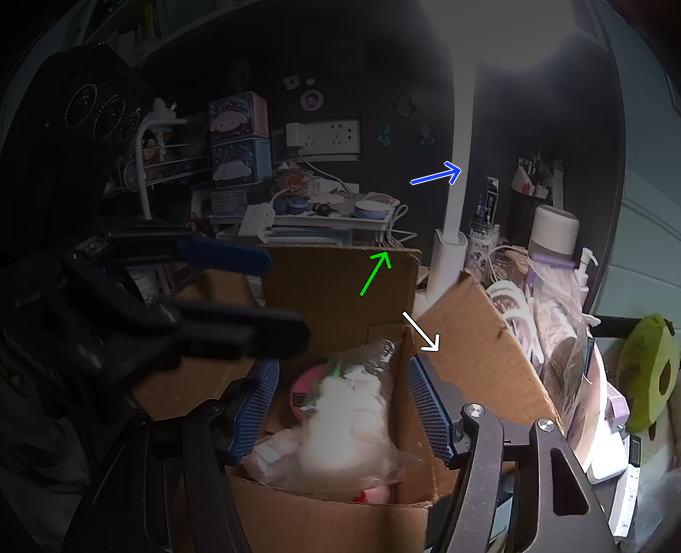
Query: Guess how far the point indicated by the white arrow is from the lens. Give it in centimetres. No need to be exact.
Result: 17 cm
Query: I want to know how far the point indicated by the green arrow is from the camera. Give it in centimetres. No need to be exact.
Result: 19 cm
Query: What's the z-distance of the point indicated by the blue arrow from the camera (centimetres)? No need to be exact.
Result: 32 cm
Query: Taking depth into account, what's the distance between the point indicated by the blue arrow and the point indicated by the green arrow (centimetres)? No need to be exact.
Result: 23 cm
